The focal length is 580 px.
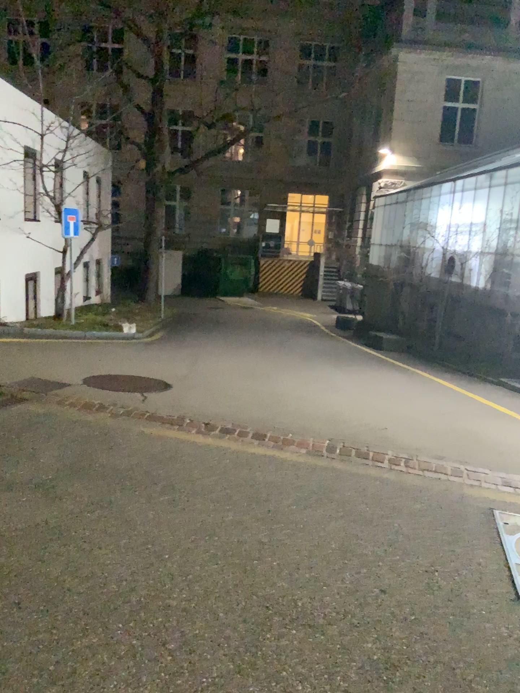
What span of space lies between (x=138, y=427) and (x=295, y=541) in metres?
2.05

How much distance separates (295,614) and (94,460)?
2046 mm

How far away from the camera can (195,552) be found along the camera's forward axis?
3.10 meters

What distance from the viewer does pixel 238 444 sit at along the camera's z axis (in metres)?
4.80

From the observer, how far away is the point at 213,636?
2465 mm

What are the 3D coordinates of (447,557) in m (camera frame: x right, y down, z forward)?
(1.07, 1.25, 3.30)

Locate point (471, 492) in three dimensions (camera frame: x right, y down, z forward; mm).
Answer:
(1573, 1140, 4270)

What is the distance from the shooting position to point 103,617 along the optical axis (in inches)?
98.3

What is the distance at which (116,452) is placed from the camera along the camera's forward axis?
4.34 m

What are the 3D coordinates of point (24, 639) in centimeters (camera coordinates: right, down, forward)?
(-95, 121, 233)

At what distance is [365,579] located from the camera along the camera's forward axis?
3.01 meters

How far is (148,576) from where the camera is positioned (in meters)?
2.83

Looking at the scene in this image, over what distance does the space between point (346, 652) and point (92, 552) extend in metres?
1.37

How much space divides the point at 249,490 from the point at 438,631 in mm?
1625

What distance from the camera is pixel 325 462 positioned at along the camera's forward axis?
4609mm

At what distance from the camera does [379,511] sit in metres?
3.82
